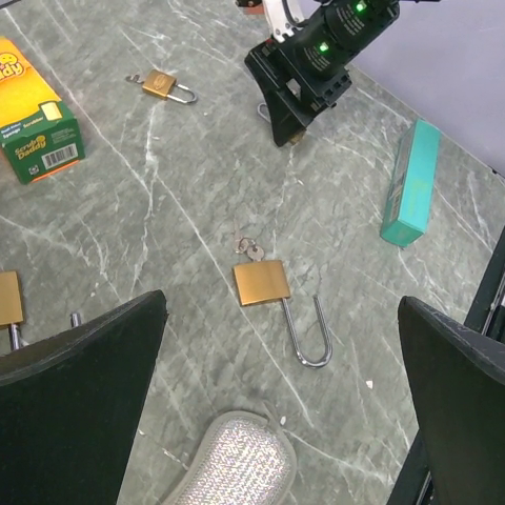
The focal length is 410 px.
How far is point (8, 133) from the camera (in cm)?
37.5
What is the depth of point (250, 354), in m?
0.430
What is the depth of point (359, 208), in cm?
55.1
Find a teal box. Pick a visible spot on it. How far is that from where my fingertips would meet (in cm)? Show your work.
Where the fingertips would meet: at (281, 304), depth ≈ 14.9 cm
Teal box: at (409, 197), depth ≈ 52.2 cm
Ahead = object depth - fingertip depth = 52.2 - 14.9 = 37.3 cm
Right of the fingertips ≈ 14.8 cm
Down from the fingertips ≈ -9.1 cm
Distance = sqrt(ahead^2 + right^2 + down^2) = sqrt(37.3^2 + 14.8^2 + (-9.1)^2) = 41.1 cm
